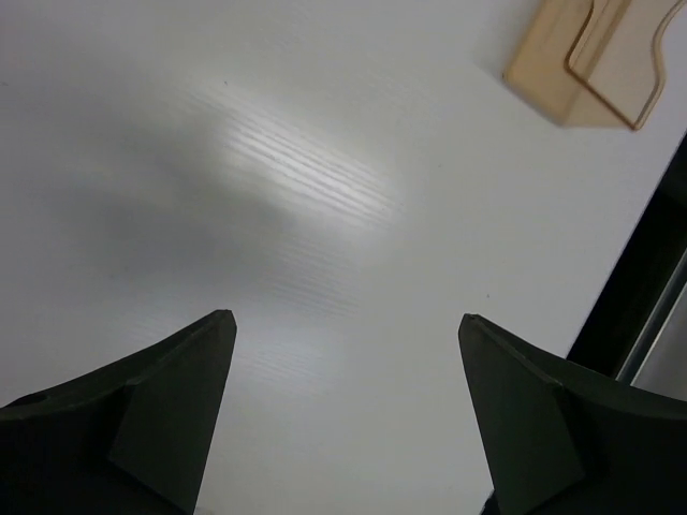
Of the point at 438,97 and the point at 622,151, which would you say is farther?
the point at 622,151

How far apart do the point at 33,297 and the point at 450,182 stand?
28.0 centimetres

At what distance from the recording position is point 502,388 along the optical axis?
108mm

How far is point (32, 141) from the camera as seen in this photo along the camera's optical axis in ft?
0.740

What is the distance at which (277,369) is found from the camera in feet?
1.011

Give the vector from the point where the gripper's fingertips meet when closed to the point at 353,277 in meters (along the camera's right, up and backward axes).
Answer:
(0.005, 0.011, -0.159)

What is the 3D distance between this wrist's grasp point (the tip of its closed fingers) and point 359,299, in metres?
0.166

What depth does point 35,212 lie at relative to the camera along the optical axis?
0.235 m

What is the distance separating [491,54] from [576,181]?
13.1cm

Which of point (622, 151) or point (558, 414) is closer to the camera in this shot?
point (558, 414)

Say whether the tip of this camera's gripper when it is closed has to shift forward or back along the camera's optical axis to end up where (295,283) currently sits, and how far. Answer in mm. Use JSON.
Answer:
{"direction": "forward", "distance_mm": 146}

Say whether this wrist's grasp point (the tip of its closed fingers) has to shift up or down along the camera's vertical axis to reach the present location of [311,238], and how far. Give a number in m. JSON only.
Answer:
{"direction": "up", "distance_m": 0.038}

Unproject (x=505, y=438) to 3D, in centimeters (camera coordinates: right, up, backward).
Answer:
(3.9, -4.5, -10.7)

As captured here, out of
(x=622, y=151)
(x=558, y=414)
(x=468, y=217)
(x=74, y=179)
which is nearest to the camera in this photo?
(x=558, y=414)

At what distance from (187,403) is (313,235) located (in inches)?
7.50

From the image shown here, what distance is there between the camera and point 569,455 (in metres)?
0.076

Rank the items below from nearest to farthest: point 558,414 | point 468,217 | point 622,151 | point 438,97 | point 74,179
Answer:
point 558,414, point 74,179, point 438,97, point 468,217, point 622,151

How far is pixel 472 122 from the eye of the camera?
305mm

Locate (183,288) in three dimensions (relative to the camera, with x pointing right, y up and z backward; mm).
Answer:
(-108, -16, -272)

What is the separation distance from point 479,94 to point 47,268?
301 mm

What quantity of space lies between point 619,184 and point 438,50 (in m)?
0.207

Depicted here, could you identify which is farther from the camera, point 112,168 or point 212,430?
point 112,168

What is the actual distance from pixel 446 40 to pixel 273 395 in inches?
10.96

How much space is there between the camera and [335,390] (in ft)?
1.078

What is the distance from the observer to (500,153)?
319 mm

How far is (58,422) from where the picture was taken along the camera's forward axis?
0.061 meters

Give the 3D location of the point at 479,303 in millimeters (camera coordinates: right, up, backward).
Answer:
(106, -34, -350)
